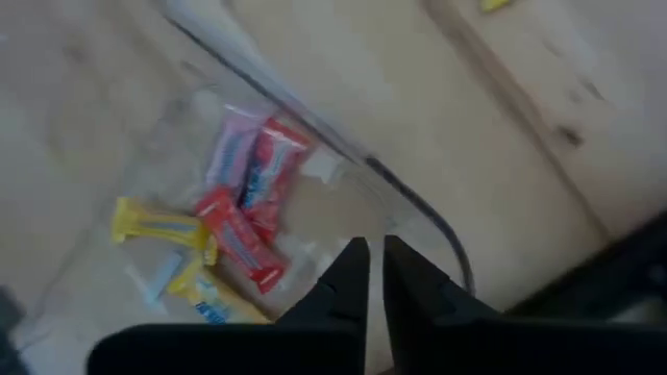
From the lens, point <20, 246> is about 213 millimeters away.
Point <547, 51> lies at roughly 175 millimeters from the camera.
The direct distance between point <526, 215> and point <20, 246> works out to 306 millimeters.
